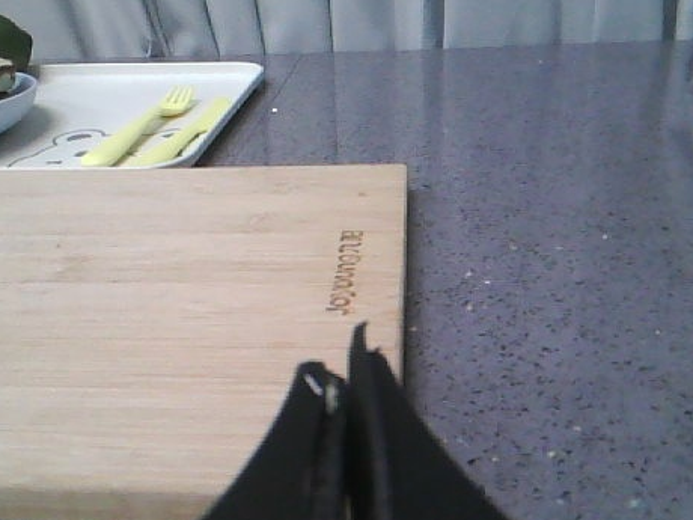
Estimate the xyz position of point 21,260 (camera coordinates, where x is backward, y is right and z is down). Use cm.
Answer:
(-32.7, -14.4, 0.0)

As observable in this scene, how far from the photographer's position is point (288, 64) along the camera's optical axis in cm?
71.1

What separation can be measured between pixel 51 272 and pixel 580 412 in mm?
217

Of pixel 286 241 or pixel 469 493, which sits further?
pixel 286 241

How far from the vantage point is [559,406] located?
0.824 feet

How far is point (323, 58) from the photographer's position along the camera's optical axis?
73.1 centimetres

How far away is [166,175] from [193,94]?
19.6cm

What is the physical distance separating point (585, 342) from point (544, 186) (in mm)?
153

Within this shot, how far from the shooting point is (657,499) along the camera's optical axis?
0.707ft

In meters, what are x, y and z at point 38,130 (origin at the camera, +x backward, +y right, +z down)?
(-0.542, -0.228, -0.096)

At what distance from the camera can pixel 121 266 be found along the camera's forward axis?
0.32 meters

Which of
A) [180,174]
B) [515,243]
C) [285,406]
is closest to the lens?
[285,406]

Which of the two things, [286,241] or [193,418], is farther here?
[286,241]

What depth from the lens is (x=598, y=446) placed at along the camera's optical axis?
0.23 meters

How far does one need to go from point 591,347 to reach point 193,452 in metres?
0.15

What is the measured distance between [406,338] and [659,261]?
0.13 metres

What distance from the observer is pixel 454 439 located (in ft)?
0.79

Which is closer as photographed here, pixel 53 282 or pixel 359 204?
pixel 53 282

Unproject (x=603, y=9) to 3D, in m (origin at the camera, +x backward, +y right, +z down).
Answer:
(-0.696, 0.242, -0.236)

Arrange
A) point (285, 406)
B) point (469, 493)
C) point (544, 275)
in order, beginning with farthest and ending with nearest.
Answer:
point (544, 275), point (285, 406), point (469, 493)

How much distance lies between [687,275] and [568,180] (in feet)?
0.38

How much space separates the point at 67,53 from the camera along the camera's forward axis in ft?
2.56

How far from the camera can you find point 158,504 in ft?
0.68
